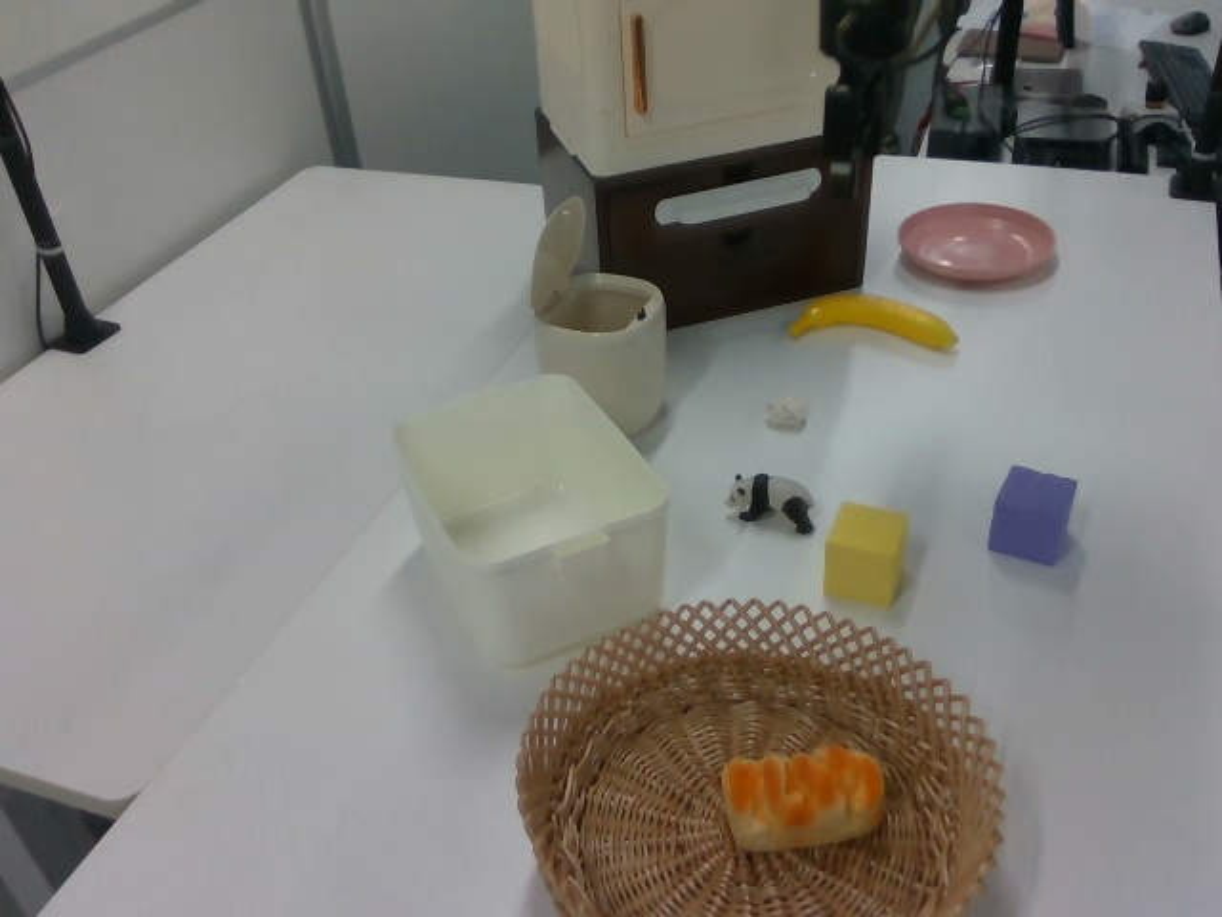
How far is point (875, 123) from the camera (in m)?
1.074
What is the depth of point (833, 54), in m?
0.973
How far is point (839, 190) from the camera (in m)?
1.020
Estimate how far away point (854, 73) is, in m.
0.972
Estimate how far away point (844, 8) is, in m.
0.945
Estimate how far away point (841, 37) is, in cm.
96.0
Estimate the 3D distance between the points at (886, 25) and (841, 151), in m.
0.104
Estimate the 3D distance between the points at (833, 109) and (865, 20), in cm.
7.3
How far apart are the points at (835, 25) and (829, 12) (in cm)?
1.2
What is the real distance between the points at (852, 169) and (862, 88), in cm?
6.8
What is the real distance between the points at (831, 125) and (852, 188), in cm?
7.0
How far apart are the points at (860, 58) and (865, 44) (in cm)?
1.2
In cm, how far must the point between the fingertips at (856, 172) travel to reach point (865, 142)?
4.4
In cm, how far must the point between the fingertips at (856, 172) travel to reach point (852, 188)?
5.1
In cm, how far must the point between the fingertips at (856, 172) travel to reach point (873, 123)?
5.3
